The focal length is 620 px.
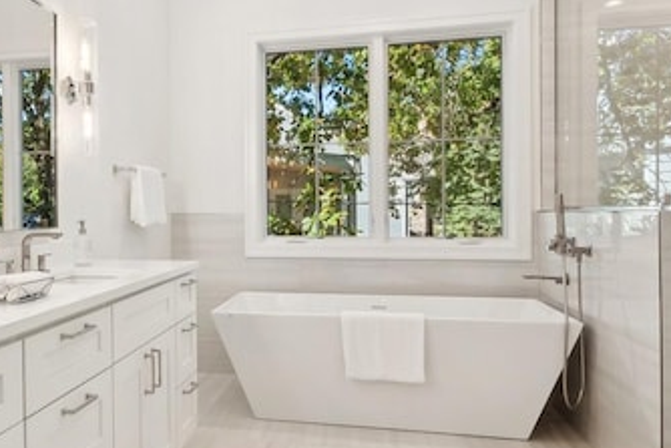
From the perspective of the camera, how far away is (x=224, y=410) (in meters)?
3.17

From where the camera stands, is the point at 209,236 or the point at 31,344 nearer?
the point at 31,344

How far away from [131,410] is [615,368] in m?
1.95

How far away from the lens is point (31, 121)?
2190mm

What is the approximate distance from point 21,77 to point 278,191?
200cm

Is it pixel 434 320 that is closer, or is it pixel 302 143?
pixel 434 320

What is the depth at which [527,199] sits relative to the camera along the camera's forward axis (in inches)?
145

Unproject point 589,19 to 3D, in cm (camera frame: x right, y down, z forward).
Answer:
(113, -95, 308)

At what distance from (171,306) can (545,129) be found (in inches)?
91.7

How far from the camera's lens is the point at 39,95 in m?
2.25

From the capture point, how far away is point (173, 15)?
12.4 ft

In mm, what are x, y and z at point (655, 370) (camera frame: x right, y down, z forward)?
(1078, 503, 2425)

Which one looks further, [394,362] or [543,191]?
[543,191]

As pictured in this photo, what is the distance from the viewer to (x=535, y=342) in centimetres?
288

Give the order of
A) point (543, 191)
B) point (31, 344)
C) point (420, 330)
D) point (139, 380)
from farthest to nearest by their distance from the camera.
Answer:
point (543, 191), point (420, 330), point (139, 380), point (31, 344)

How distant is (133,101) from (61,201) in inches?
38.9

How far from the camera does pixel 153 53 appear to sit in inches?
139

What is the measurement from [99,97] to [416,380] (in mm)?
1972

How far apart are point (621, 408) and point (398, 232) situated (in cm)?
152

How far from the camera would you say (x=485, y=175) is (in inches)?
151

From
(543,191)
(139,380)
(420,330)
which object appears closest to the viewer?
(139,380)

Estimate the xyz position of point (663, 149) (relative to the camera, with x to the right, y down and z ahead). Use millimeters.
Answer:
(1113, -267, 2411)

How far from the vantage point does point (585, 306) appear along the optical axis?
3070 mm
